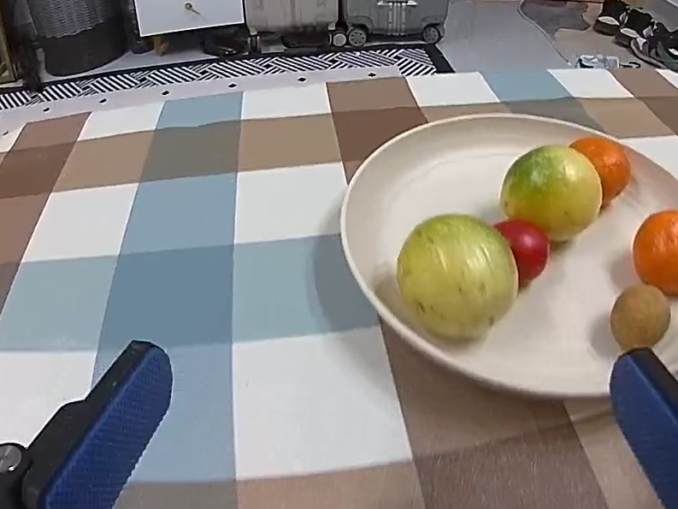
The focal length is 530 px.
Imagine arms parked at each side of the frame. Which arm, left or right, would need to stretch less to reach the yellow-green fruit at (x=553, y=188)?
right
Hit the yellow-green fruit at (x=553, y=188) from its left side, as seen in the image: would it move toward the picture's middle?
no
